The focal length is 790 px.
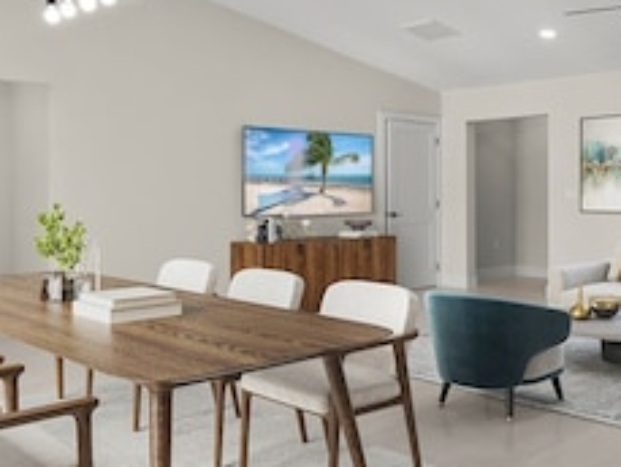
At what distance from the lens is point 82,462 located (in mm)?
2257

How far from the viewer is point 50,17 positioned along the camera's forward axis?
422 centimetres

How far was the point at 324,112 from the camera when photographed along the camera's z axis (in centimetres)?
814

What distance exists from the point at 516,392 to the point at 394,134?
4.75 meters

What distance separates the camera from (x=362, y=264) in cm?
810

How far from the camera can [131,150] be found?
22.6 ft

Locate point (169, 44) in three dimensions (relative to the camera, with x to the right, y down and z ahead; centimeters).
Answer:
(-118, -166, 702)

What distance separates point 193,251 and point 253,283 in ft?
12.0

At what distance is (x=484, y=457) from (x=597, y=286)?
3355 mm

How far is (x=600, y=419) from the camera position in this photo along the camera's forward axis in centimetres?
394

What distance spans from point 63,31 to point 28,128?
1.14 metres

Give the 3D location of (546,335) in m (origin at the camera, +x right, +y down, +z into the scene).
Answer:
(1.26, 0.53, 4.04)

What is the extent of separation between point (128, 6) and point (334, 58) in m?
2.28

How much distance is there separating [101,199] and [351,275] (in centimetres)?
257

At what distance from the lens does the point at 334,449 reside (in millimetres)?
2861

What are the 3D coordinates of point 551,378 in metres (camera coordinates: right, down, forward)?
(1.37, 0.81, 4.31)

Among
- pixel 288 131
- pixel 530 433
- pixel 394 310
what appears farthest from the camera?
pixel 288 131

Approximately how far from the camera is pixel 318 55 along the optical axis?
26.5 feet

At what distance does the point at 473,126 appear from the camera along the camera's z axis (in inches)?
366

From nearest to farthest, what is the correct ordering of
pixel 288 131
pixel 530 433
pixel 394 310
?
pixel 394 310
pixel 530 433
pixel 288 131

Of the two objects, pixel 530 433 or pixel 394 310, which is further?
pixel 530 433
